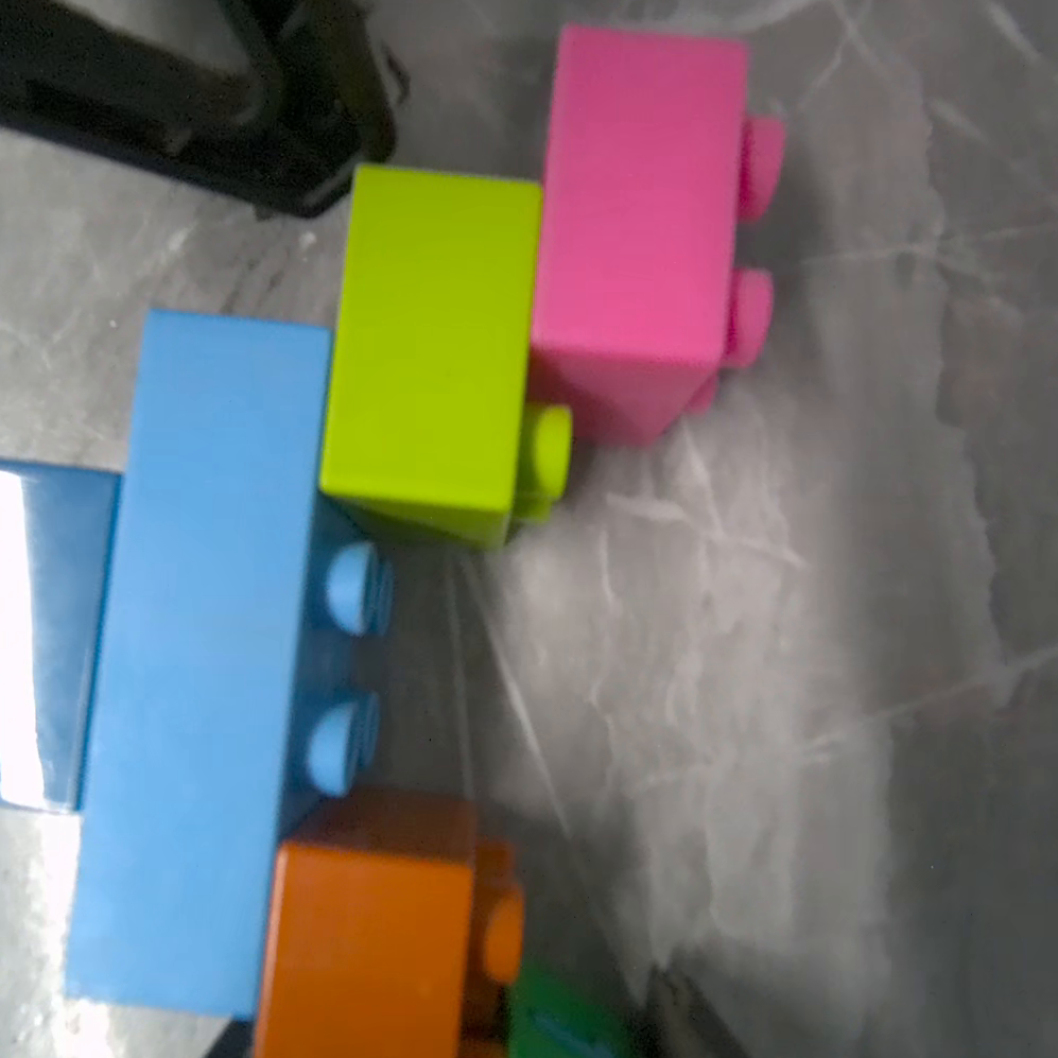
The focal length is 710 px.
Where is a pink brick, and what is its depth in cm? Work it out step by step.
Pixel: (660, 165)
Edge pixels: (542, 230), (733, 245)
Apparent size = sqrt((733 - 542)^2 + (245 - 230)^2) = 192 px
Physical size: about 1.9 cm
Distance from the camera = focal length * physical size / apparent size = 710 * 1.9 / 192 = 7.0 cm
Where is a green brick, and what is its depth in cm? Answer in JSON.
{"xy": [433, 368], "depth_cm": 7.2}
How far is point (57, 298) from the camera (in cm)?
10.2
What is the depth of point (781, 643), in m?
0.100
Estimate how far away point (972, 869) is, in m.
0.098
